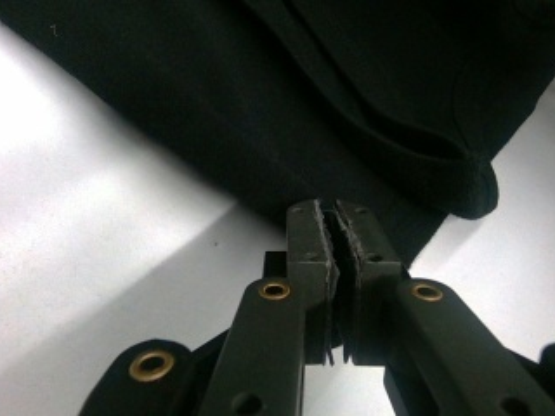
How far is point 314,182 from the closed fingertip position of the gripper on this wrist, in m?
0.025

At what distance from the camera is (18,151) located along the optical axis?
4.56 inches

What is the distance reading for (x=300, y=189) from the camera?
0.388 feet

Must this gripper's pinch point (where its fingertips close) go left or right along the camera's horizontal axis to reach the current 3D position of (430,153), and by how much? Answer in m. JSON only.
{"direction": "right", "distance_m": 0.042}

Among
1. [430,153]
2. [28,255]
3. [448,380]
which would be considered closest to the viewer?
[448,380]

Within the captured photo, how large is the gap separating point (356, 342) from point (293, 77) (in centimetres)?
11.0

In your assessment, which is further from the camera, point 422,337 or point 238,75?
point 238,75

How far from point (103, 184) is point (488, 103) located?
0.178 m

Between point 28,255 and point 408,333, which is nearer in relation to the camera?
point 408,333

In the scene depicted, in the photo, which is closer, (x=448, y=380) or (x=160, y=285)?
(x=448, y=380)

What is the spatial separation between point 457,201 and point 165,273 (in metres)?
0.100

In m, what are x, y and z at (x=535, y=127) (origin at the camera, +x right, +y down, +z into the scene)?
(0.144, -0.045, 0.203)

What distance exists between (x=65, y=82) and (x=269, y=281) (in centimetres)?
9.9

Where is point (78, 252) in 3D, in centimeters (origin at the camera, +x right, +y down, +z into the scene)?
(-5.8, 1.3, 11.2)

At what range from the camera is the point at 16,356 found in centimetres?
9.9

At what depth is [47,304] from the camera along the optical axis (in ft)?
0.345

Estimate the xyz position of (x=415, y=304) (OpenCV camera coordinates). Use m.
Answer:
(0.025, 0.018, 0.068)

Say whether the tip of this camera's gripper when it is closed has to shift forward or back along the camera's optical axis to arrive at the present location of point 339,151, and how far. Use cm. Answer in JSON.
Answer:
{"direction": "forward", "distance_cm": 3.2}

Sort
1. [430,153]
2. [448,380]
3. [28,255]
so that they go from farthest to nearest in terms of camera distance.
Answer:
[430,153], [28,255], [448,380]

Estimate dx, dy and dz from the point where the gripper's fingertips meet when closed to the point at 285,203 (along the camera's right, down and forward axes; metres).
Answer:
(-0.012, -0.009, 0.002)

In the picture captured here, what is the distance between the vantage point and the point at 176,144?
0.381 feet

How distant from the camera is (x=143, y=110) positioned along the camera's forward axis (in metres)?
0.112

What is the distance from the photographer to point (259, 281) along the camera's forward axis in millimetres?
76

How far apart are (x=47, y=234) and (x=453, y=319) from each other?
0.355ft

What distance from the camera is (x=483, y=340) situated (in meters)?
0.058

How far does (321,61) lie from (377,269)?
109 millimetres

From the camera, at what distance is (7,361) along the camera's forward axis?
9.8 cm
